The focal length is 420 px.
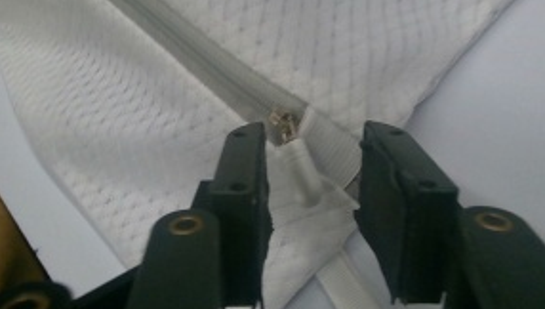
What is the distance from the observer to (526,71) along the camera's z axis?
15.0cm

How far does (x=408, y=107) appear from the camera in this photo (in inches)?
5.92

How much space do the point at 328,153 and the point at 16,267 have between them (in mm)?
198

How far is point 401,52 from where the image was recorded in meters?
0.152

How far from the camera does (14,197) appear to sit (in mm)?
190

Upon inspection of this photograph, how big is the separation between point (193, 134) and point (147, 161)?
2.4 centimetres

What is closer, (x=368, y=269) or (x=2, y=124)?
(x=368, y=269)

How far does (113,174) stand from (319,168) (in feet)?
0.289

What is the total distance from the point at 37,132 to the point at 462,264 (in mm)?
188

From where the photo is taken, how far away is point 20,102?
20.1cm

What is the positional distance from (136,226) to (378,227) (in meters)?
0.103

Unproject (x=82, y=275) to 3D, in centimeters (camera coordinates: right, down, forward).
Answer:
(-7.4, 4.7, 16.5)

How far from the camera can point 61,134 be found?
0.182 metres

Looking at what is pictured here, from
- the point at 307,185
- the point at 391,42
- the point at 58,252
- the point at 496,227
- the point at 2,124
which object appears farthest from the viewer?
the point at 2,124

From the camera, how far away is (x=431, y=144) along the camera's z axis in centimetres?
14.9

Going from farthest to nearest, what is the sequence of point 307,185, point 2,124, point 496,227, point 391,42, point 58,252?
1. point 2,124
2. point 58,252
3. point 391,42
4. point 307,185
5. point 496,227

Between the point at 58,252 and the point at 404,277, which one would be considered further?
the point at 58,252

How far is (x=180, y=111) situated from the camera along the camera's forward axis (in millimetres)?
161

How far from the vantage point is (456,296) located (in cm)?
6.9

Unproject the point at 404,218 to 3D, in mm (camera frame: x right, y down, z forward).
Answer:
(24, 11, 75)

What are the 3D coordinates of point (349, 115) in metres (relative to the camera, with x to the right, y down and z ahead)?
(0.024, -0.012, 0.130)

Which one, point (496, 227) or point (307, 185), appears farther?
point (307, 185)
